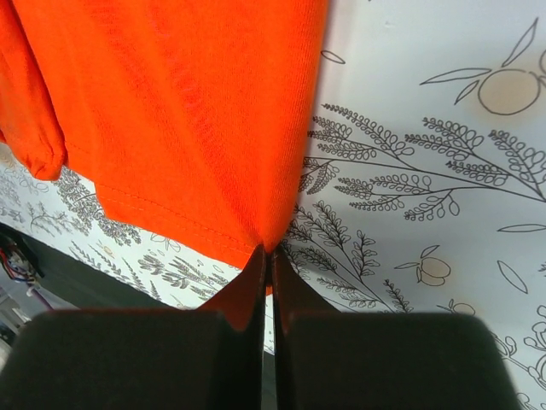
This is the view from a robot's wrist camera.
**Question:** Estimate depth: point (467, 125).
(A) 121 millimetres
(B) 84 millimetres
**Answer:** B

**Question:** Pick the nearer of point (263, 221) and point (299, 139).
(A) point (263, 221)
(B) point (299, 139)
**Answer:** B

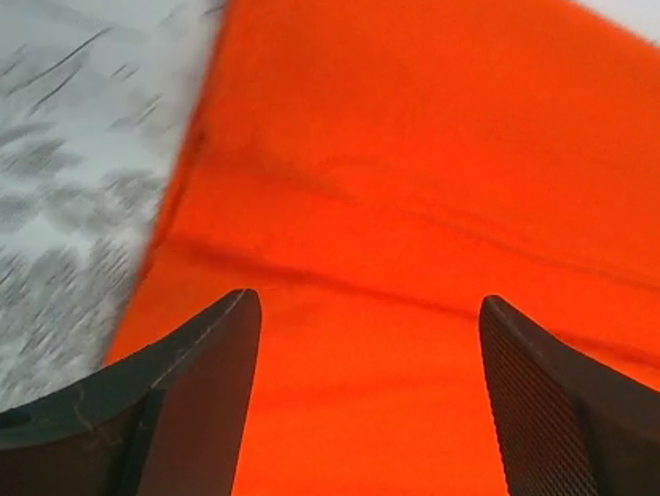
**Question:** Estimate depth: point (102, 393).
(A) 87 millimetres
(B) 149 millimetres
(C) 438 millimetres
(D) 256 millimetres
**Answer:** A

**Question:** Pick the nearer of point (249, 171) and point (90, 476).
(A) point (249, 171)
(B) point (90, 476)
**Answer:** B

